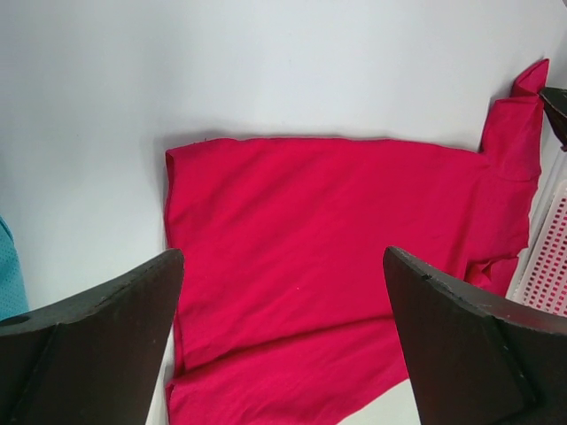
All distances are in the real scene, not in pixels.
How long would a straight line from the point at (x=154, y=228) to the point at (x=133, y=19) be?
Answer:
4.4 inches.
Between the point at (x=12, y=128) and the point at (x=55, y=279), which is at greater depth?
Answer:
The point at (x=55, y=279).
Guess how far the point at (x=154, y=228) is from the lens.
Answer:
8.2 inches.
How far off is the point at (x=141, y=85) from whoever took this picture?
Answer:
7.1 inches.
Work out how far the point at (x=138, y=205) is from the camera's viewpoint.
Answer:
7.8 inches.
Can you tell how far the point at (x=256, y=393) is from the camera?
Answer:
11.9 inches.
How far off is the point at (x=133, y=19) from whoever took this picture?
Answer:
6.7 inches.
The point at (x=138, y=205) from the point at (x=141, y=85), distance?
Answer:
2.6 inches.
